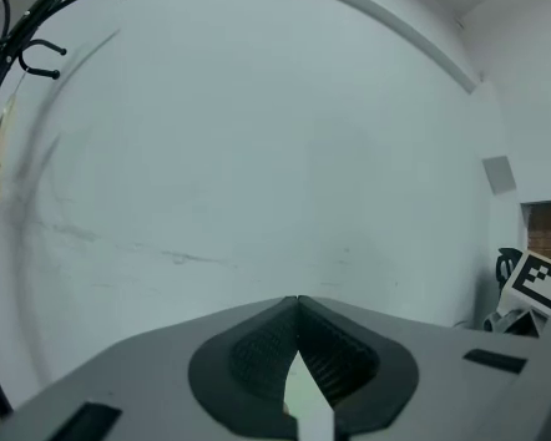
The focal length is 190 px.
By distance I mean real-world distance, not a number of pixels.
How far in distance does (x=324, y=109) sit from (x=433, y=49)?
905mm

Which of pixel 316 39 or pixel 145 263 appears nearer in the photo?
pixel 145 263

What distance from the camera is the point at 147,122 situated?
0.364 meters

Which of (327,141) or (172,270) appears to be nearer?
(172,270)

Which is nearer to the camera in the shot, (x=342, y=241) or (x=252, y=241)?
(x=252, y=241)

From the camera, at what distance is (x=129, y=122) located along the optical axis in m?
0.354

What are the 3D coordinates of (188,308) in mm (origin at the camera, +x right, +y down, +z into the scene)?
(-191, 194, 386)

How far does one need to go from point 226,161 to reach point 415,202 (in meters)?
0.585

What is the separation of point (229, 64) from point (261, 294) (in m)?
0.584

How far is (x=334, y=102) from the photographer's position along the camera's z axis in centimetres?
45.8

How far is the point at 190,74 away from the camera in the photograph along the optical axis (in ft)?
1.244

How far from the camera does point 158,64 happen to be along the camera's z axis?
361mm

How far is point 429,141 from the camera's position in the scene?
544 millimetres

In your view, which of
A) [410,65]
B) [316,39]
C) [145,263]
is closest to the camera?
[145,263]

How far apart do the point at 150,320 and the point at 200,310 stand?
121 mm

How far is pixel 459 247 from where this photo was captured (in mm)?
580

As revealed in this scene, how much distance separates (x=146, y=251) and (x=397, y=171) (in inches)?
27.60

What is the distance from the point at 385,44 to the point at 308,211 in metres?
0.821

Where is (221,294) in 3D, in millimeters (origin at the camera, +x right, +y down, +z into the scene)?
(-119, 163, 400)

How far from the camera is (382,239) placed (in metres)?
0.486

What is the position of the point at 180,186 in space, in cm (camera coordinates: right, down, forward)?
(-20.6, -7.0, 38.3)

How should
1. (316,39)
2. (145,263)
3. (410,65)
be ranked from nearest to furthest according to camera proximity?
1. (145,263)
2. (316,39)
3. (410,65)

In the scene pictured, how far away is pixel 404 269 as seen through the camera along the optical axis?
0.507 m
